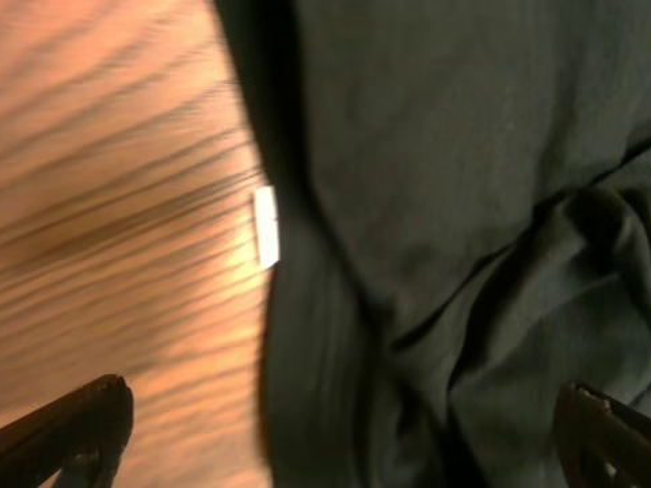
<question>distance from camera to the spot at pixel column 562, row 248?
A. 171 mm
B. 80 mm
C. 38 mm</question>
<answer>A. 171 mm</answer>
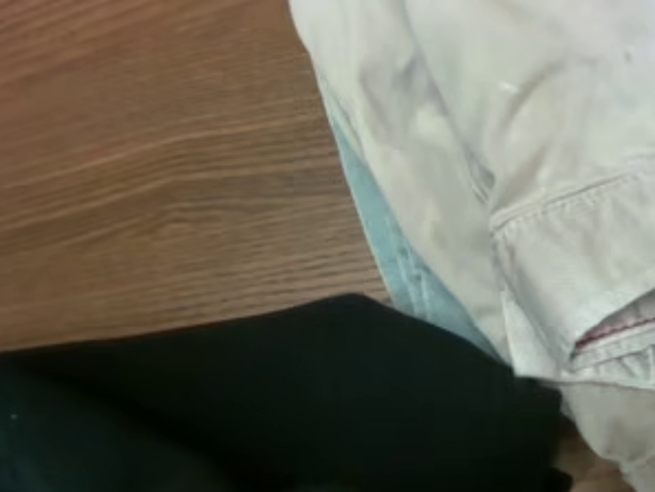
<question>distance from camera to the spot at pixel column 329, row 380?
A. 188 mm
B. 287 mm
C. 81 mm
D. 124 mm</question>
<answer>B. 287 mm</answer>
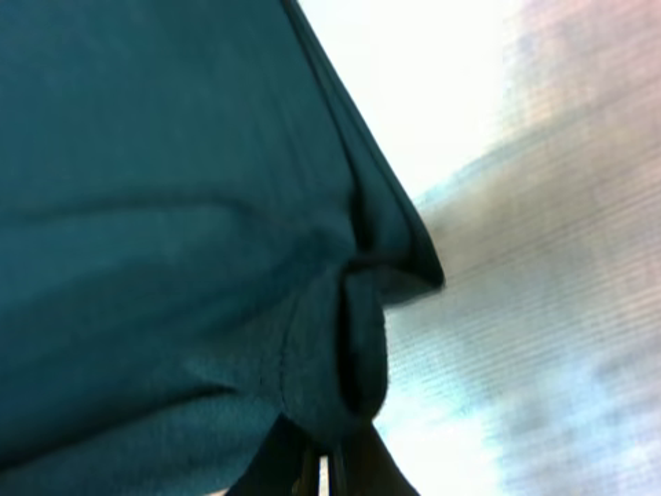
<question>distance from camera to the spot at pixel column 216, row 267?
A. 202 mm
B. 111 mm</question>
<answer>A. 202 mm</answer>
